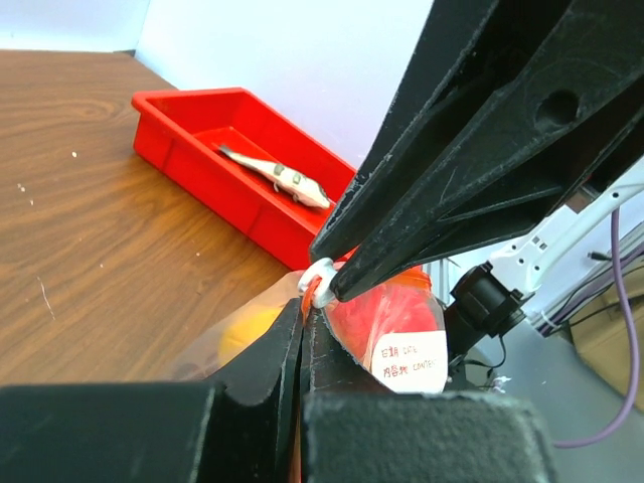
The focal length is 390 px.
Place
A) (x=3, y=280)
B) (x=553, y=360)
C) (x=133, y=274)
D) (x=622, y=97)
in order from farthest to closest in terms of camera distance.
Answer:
1. (x=553, y=360)
2. (x=133, y=274)
3. (x=3, y=280)
4. (x=622, y=97)

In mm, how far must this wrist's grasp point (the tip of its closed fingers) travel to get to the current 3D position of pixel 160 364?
241

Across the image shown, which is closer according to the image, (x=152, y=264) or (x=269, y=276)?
(x=152, y=264)

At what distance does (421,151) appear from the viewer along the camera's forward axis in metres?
0.123

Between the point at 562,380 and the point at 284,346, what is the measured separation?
2.513 feet

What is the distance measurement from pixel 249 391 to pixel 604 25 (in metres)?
0.101

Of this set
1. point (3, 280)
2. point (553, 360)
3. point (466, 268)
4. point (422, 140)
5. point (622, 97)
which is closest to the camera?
point (622, 97)

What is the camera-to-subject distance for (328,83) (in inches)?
29.70

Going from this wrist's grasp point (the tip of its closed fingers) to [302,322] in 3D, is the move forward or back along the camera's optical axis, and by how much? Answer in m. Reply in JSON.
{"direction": "back", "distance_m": 0.030}

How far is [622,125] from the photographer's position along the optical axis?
3.93 inches

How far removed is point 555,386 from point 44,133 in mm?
846

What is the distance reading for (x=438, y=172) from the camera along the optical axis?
106 mm

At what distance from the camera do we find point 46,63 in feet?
1.922

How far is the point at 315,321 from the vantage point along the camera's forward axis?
0.119m

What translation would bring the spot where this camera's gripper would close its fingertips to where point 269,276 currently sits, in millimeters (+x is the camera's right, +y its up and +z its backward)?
(-67, -15, -346)

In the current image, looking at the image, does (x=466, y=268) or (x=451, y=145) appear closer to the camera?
(x=451, y=145)

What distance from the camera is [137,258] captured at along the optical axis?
0.402 metres

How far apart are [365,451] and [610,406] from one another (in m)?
0.912

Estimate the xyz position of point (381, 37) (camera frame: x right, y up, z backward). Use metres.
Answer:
(0.096, 0.371, -0.698)

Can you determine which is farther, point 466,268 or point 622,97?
point 466,268

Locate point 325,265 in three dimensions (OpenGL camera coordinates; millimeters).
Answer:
(-1, -7, -132)

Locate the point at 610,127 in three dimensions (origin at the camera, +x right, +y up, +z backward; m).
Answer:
(0.074, 0.031, -0.102)

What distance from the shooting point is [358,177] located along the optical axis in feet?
0.407

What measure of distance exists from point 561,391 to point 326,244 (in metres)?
0.710

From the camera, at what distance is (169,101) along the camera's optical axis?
543mm

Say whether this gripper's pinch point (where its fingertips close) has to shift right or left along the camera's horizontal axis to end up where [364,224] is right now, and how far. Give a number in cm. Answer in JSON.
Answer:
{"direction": "right", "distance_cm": 2.1}

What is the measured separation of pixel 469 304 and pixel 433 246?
0.406 metres
